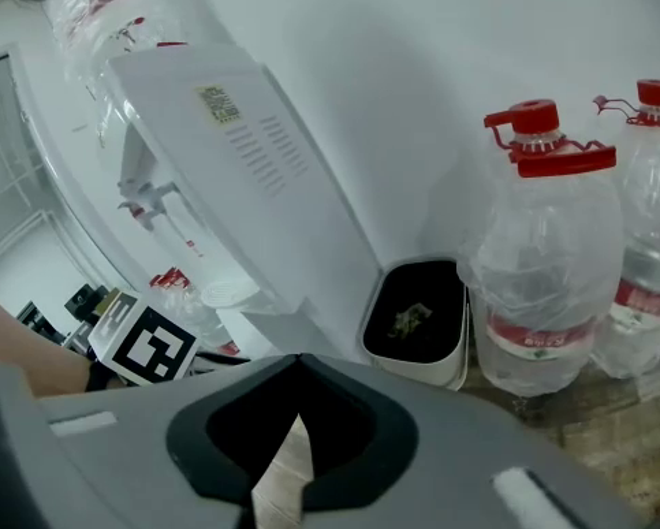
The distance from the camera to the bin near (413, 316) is 46 cm.
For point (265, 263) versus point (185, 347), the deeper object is point (265, 263).
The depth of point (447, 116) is 30 cm.
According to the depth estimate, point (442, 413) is 6 cm from the camera.
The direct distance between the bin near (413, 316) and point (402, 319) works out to 3 cm.
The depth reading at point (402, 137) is 35 cm.
